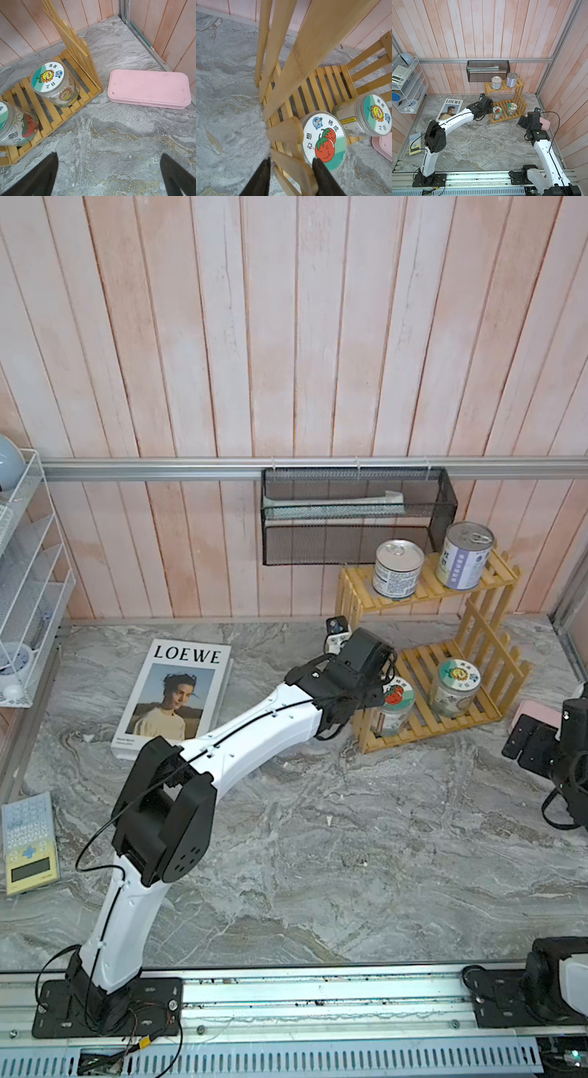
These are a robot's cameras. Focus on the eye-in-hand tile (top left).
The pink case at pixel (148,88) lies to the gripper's right.
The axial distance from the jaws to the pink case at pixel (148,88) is 20.3 centimeters.
